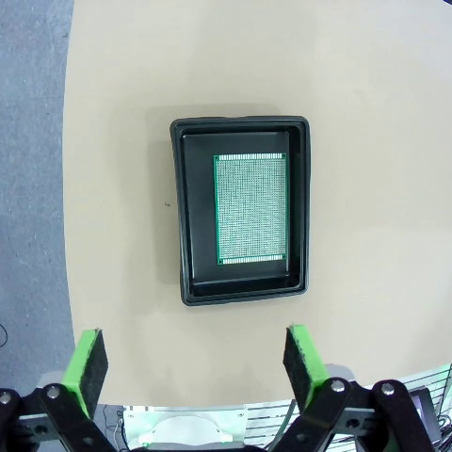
Find the true width of the flat BCB at (250,210). Give it in m. Digits only.
0.078
Measure longest side of the flat BCB at (250,210). Give it in m. Digits only.
0.119
What is the depth value of the flat BCB at (250,210)? Give it in m. Digits only.
0.360
